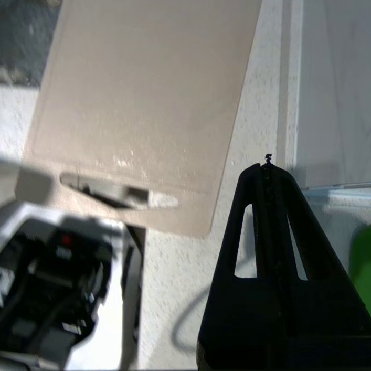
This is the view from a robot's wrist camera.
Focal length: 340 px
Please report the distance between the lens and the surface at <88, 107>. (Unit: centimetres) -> 46.4 cm
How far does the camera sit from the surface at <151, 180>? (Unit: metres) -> 0.460 m
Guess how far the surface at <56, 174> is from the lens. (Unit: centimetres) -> 46.5 cm
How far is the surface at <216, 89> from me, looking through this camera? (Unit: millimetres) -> 459 mm
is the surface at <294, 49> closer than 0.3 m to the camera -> no
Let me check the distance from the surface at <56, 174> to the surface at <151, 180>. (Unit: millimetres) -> 121 mm
